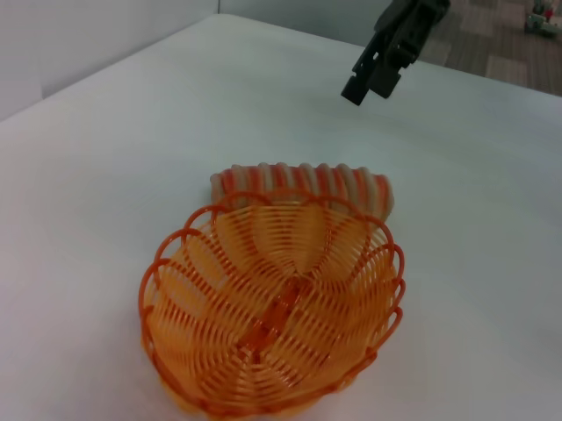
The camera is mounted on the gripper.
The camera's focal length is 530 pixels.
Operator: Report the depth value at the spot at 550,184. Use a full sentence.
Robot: The spot at 550,184 is at a depth of 0.507 meters.
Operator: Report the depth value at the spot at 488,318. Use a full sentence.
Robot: The spot at 488,318 is at a depth of 0.349 meters.
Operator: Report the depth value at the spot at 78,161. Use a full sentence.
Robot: The spot at 78,161 is at a depth of 0.432 meters.
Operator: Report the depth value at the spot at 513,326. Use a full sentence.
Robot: The spot at 513,326 is at a depth of 0.346 meters.
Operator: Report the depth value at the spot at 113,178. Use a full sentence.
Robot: The spot at 113,178 is at a depth of 0.420 meters.
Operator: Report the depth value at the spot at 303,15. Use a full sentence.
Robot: The spot at 303,15 is at a depth of 0.838 meters.
